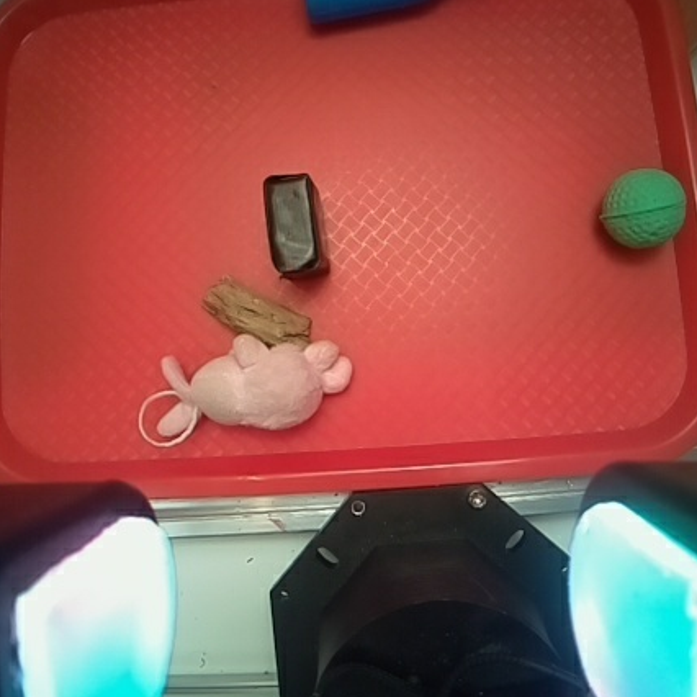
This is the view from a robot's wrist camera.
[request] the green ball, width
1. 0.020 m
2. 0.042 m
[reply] 2
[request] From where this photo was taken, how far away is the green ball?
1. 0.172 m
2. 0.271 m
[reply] 2
